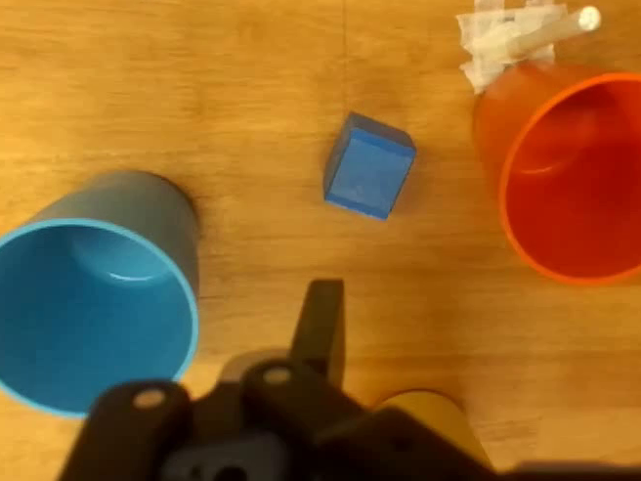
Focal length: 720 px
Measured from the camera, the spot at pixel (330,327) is 135 millimeters away.
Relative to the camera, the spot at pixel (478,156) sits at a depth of 322 millimeters.
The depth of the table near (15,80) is 305 millimeters.
